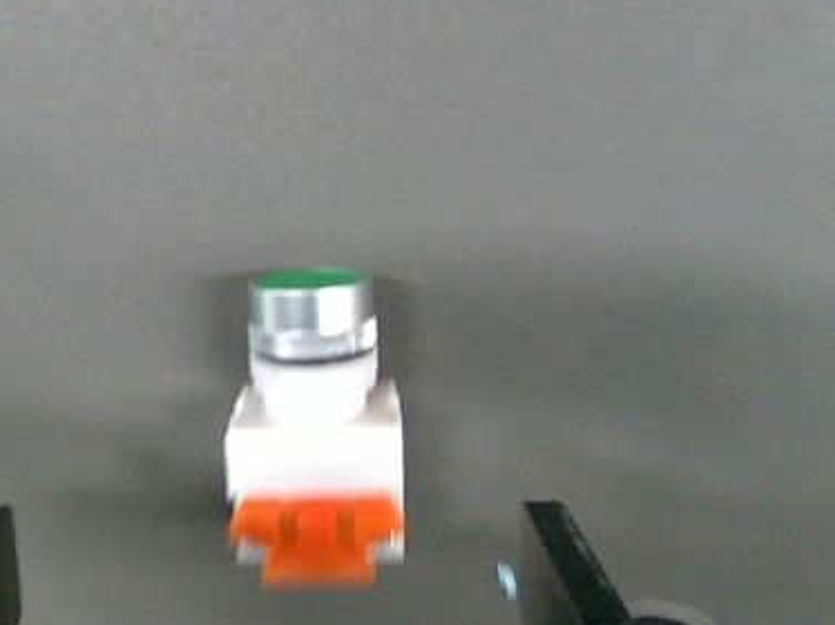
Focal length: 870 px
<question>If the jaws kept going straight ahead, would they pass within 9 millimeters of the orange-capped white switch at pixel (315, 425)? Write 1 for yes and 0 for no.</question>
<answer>0</answer>
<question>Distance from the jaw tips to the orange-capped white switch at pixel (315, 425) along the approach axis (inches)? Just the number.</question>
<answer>0.9</answer>
